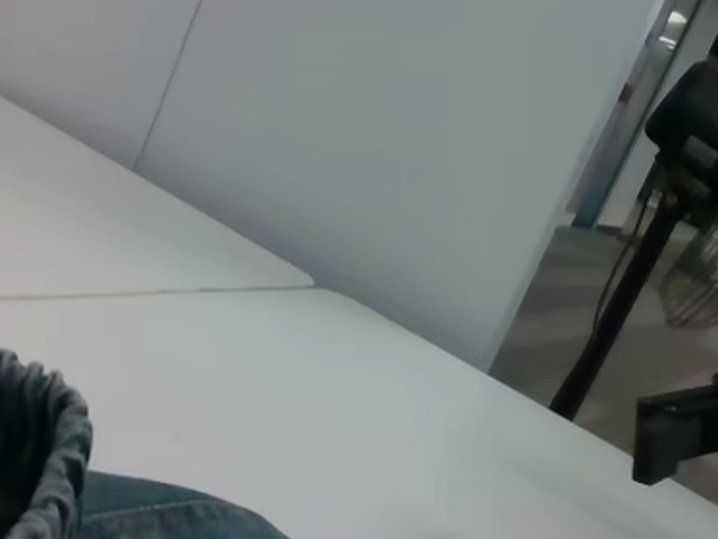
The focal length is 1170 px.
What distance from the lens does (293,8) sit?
1.024 m

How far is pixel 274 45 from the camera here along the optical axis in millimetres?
1031

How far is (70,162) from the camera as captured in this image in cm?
100.4

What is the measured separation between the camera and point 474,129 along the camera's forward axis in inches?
37.72

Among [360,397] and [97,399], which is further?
[360,397]

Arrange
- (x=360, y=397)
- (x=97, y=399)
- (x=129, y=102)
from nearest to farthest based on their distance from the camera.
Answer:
(x=97, y=399) < (x=360, y=397) < (x=129, y=102)

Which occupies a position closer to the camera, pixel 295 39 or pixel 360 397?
pixel 360 397

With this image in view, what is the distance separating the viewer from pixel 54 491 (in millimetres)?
247

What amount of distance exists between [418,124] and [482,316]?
0.556 feet

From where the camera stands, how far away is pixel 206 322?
74.5cm

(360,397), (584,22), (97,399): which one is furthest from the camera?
(584,22)

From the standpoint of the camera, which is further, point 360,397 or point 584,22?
point 584,22

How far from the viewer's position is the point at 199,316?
2.469 ft

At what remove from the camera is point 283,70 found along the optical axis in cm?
102.7

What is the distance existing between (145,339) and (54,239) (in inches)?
5.85

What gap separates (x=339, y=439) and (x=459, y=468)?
8.0 cm

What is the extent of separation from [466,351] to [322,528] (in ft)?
1.471

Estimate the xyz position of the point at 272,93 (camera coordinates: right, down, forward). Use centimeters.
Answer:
(-7.6, -15.6, 103.1)

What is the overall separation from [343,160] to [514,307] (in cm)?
19.3

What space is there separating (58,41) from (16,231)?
16.17 inches

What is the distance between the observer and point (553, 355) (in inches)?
145.57

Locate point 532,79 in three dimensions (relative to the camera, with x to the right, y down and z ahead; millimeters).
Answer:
(139, -153, 940)

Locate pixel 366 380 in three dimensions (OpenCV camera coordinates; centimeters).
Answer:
(0.5, 7.3, 76.9)
